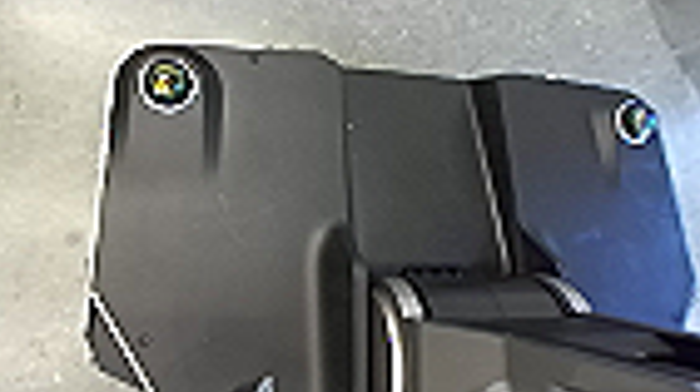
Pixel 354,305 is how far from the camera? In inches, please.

About 15 inches.

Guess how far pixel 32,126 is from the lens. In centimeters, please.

About 66 centimeters.

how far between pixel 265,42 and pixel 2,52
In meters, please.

About 0.40 meters.

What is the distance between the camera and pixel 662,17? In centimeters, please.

About 104 centimeters.

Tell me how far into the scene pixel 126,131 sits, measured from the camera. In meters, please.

About 0.40 meters.

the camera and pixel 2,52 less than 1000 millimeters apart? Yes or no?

Yes.

